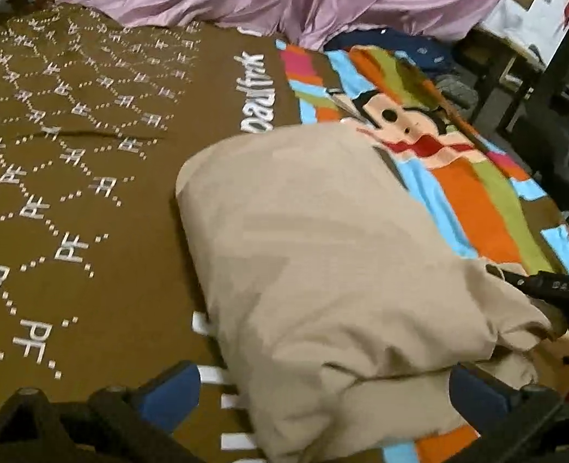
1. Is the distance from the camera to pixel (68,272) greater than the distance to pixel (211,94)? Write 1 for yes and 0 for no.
0
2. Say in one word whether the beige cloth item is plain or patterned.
Plain
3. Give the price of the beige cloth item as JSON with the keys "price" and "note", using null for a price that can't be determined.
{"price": null, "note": "The price can't be told from the photo."}
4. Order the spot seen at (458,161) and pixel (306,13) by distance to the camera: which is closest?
The spot seen at (458,161)
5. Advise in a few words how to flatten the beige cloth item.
Spread the edges, then smooth gently.
